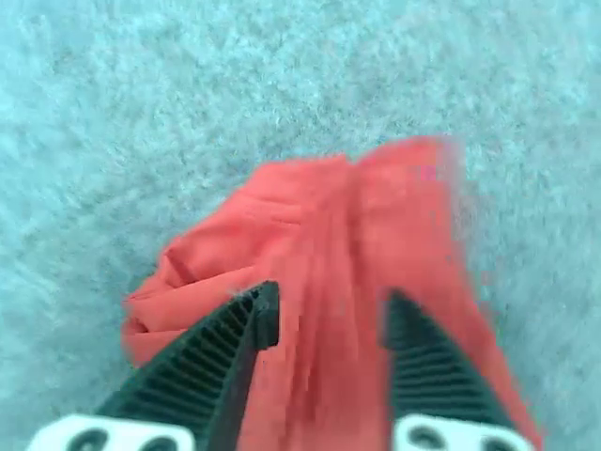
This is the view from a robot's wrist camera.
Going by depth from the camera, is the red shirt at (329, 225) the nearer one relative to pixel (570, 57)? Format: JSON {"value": true}
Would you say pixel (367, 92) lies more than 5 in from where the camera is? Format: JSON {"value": true}
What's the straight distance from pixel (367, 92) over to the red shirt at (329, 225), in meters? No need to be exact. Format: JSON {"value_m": 0.08}
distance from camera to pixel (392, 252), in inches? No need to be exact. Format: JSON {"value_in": 7}
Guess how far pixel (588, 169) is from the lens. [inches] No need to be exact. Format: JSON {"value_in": 9}
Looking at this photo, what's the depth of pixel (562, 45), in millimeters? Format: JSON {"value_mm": 228}
